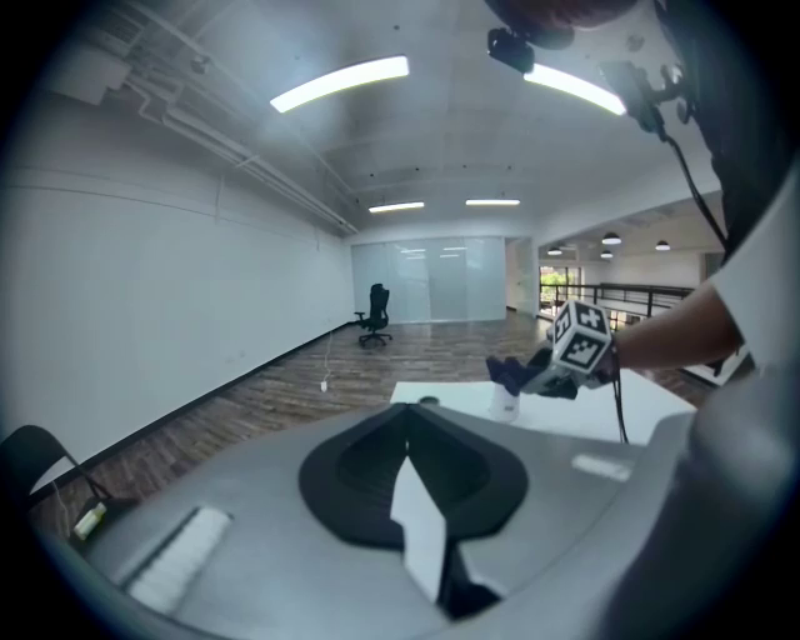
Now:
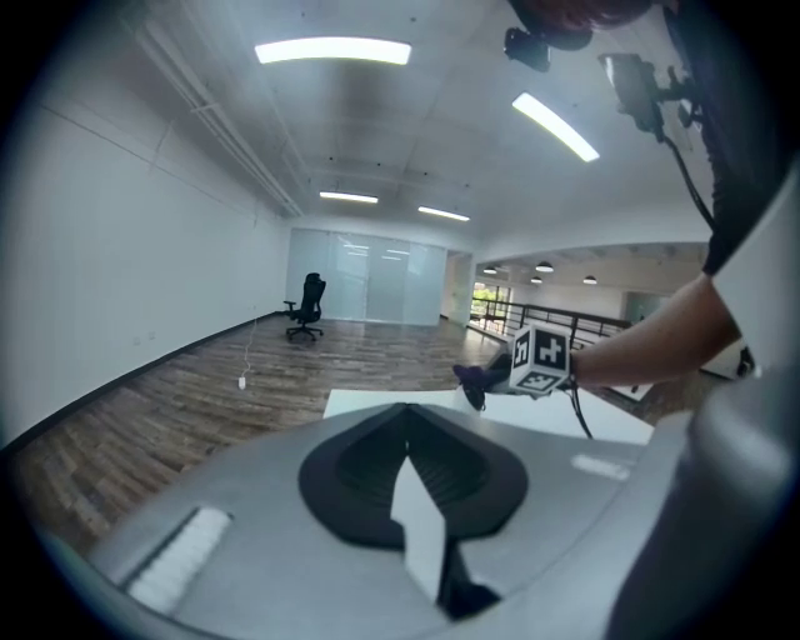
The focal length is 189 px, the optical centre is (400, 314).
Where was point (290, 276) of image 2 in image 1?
[357, 289]
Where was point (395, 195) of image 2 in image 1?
[440, 194]
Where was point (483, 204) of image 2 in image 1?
[530, 183]
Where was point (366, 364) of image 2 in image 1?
[434, 363]
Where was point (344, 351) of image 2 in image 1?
[413, 353]
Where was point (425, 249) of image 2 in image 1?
[481, 241]
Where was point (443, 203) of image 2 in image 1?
[489, 191]
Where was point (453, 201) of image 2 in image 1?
[499, 188]
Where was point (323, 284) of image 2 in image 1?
[386, 292]
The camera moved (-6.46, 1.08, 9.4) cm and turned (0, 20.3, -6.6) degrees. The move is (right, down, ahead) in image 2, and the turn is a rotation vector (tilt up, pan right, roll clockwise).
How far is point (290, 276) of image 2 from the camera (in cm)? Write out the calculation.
In image 1: (357, 289)
Lens distortion: too large to triangulate
Depth by eye ≈ 404.7 cm
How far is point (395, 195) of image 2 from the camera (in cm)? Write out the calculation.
In image 1: (440, 194)
Lens distortion: too large to triangulate
Depth by eye ≈ 411.3 cm
